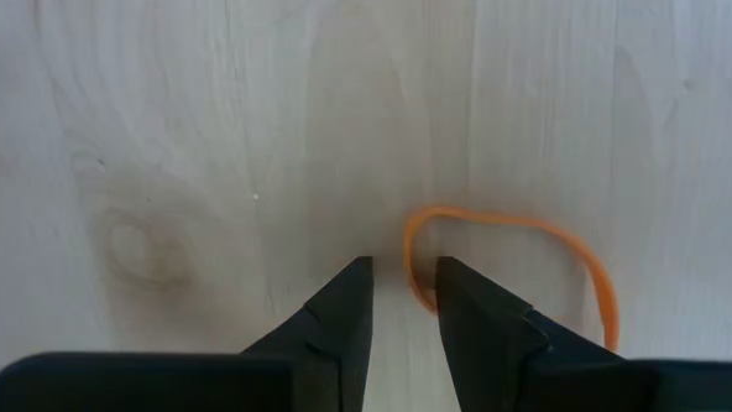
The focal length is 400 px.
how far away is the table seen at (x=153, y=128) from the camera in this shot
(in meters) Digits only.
0.097

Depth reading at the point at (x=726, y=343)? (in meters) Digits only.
0.114

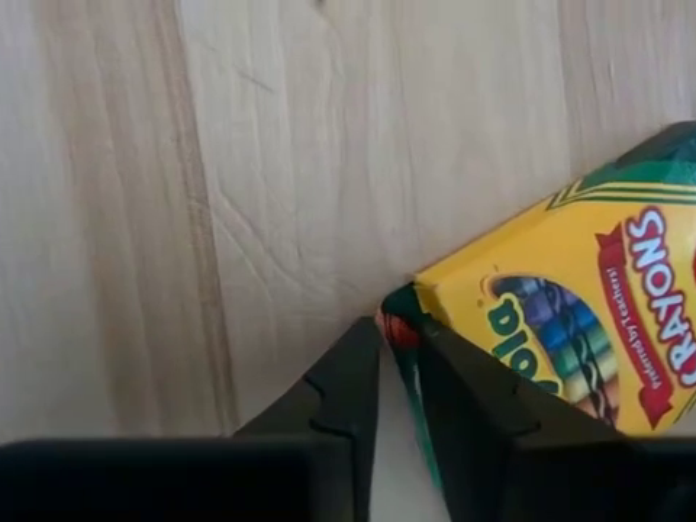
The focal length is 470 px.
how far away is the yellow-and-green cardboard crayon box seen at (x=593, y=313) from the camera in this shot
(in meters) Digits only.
0.107

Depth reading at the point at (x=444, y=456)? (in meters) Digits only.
0.085

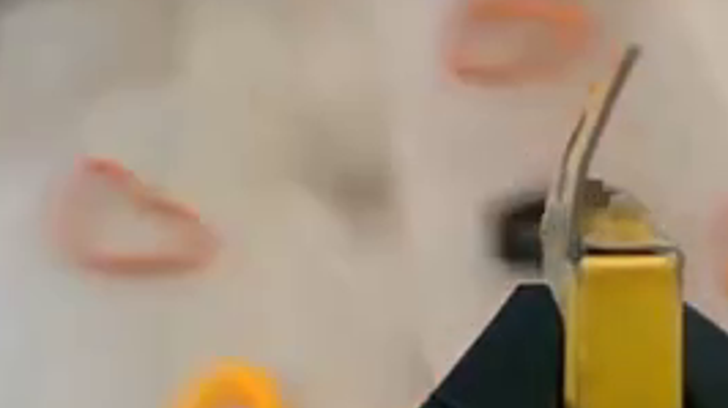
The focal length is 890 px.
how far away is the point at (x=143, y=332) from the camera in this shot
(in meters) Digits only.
0.352

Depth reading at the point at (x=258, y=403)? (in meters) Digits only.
0.319

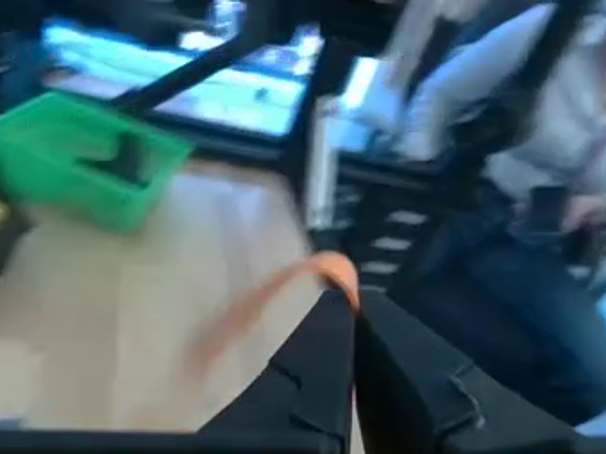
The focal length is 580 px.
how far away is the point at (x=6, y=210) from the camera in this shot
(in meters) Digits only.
0.418

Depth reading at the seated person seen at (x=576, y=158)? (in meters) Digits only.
1.080

